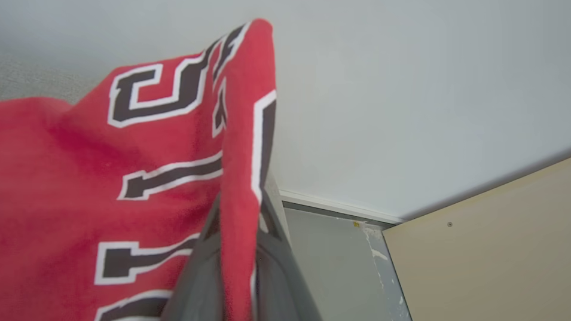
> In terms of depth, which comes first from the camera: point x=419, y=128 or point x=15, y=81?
point x=15, y=81
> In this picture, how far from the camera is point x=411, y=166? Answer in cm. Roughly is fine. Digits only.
62
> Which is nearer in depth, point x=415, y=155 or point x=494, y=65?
point x=494, y=65
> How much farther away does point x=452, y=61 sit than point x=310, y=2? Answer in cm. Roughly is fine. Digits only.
10
